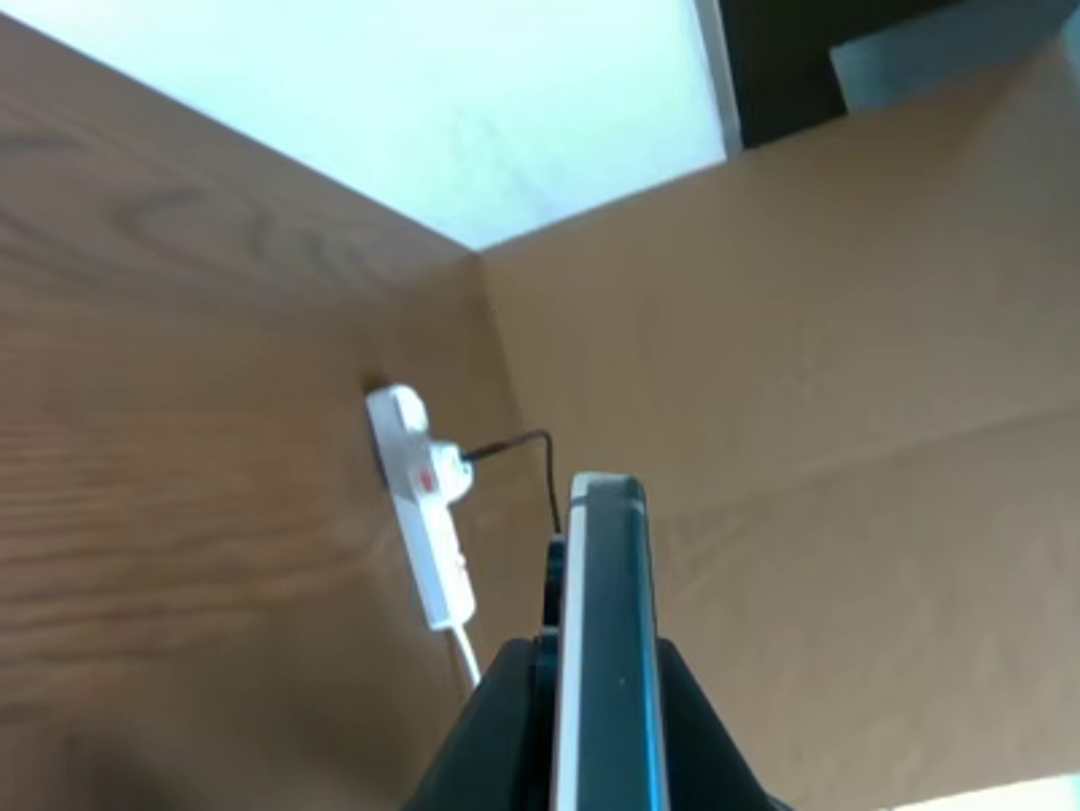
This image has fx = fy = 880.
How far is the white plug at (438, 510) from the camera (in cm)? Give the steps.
Real size ≈ 21.0 cm
Opposite edges: (403, 385), (470, 618)
Size in the image = √((470 − 403)² + (618 − 385)²) = 242 px
Distance = focal length × real size ÷ size in the image = 880 × 21.0 ÷ 242 = 76.4 cm
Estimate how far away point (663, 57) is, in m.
0.781
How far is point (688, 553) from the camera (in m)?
1.100
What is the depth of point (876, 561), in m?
1.043
